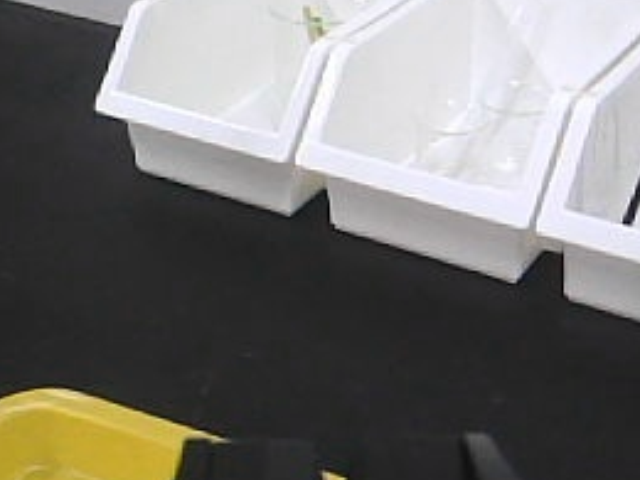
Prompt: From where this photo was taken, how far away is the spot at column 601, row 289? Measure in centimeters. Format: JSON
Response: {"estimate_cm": 66.6}

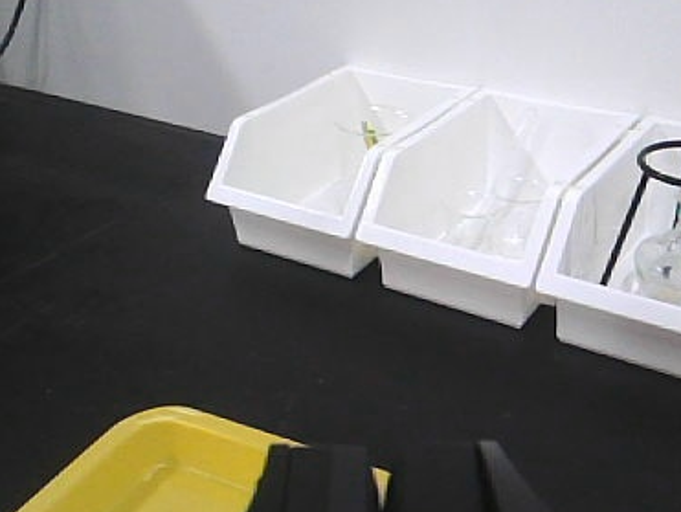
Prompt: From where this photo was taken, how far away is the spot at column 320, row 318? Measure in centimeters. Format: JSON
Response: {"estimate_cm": 72.3}

